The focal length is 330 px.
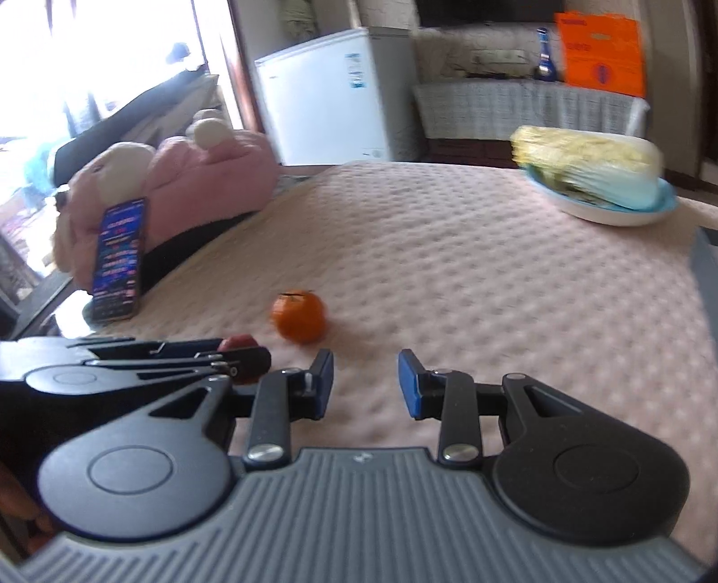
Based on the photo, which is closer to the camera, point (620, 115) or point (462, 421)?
point (462, 421)

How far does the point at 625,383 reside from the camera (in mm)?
150

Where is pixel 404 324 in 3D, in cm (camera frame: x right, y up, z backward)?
(2.9, -3.5, -23.7)

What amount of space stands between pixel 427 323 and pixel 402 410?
0.074 metres

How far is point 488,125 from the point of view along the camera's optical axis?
5.029 feet

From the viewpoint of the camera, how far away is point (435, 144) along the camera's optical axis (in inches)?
70.26

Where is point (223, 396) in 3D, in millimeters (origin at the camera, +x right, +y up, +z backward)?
(-37, -32, -78)

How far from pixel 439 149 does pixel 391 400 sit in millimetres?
1840

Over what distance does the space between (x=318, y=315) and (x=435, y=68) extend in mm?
2172

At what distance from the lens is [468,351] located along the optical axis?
206 mm

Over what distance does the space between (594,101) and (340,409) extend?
1.676m

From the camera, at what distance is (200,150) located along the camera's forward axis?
401mm

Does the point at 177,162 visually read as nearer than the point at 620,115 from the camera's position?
Yes

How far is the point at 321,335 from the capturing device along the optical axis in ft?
0.797

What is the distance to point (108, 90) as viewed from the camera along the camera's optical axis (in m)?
1.298

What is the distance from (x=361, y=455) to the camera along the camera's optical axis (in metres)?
0.056

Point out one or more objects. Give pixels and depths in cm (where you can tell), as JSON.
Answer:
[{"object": "orange sign", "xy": [601, 54], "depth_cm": 95.3}, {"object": "apple", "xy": [240, 342]}, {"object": "pink plush toy", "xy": [216, 180], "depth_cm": 38.9}, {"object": "napa cabbage", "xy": [584, 157], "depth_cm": 29.9}, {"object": "white fridge", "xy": [323, 90], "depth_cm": 166.5}, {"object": "lit phone", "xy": [119, 260], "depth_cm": 33.2}]
